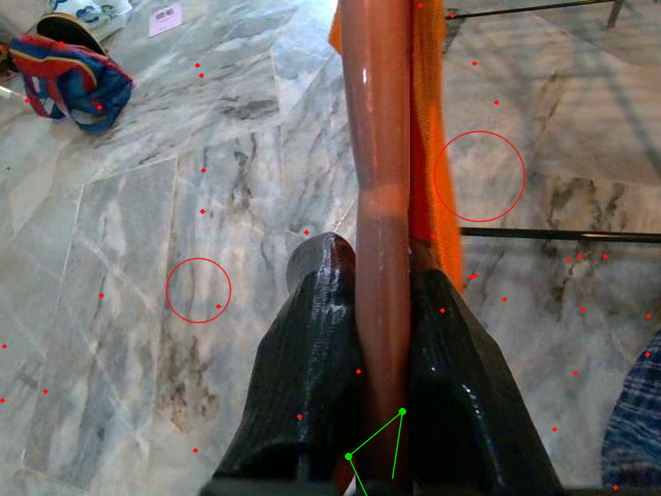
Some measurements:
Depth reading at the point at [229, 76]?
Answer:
47.0 in.
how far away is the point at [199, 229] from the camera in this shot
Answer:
Looks like 38.9 in.
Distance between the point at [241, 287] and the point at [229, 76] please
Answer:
approx 25.7 in
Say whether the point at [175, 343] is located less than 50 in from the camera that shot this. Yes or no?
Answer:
Yes.
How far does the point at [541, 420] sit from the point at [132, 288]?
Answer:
About 34.1 in.
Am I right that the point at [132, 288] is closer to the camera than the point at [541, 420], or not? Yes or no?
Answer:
No.
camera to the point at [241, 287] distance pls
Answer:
Maybe 35.2 in.
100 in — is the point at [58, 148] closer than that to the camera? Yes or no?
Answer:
Yes.
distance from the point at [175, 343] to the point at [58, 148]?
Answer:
That's roughly 31.5 in.
